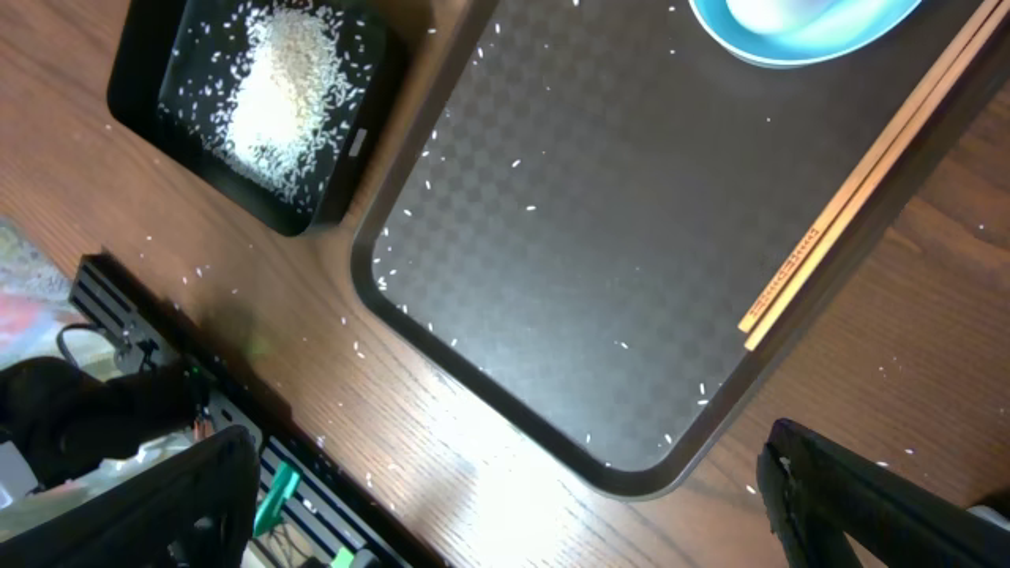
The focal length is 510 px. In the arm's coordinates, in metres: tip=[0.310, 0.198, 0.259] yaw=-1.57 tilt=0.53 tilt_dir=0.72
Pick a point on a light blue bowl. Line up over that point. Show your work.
Light blue bowl: at (868, 26)
Spot straight below the gripper: (644, 318)
Gap right in the picture ≈ 0.112 m
Gap up in the picture ≈ 0.159 m
Picture right, in the arm's axes = (cos(yaw), sin(yaw)) = (cos(-1.57), sin(-1.57)) = (0.001, -1.000)
Picture up, in the arm's axes = (-sin(yaw), cos(yaw)) = (1.000, 0.001)
Move = gap right × picture right + gap up × picture up = 0.112 × (0.001, -1.000) + 0.159 × (1.000, 0.001) = (0.159, -0.112) m
New position = tip + move = (0.310, 0.198) + (0.159, -0.112) = (0.469, 0.086) m
Distance to move = √(0.159² + (-0.112)²) = 0.194 m
Lined up before moving (within 0.02 m)? 0.194 ≥ 0.02, so no
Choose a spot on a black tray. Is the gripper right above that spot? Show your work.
Black tray: at (576, 298)
Spot straight below the gripper: (644, 318)
Gap right in the picture ≈ -0.047 m
Gap up in the picture ≈ 0.012 m
Picture right, in the arm's axes = (cos(yaw), sin(yaw)) = (cos(-1.57), sin(-1.57)) = (0.001, -1.000)
Picture up, in the arm's axes = (-sin(yaw), cos(yaw)) = (1.000, 0.001)
Move = gap right × picture right + gap up × picture up = -0.047 × (0.001, -1.000) + 0.012 × (1.000, 0.001) = (0.012, 0.047) m
New position = tip + move = (0.310, 0.198) + (0.012, 0.047) = (0.322, 0.245) m
Distance to move = √(0.012² + 0.047²) = 0.049 m
Lined up (within 0.02 m)? 0.049 ≥ 0.02, so no
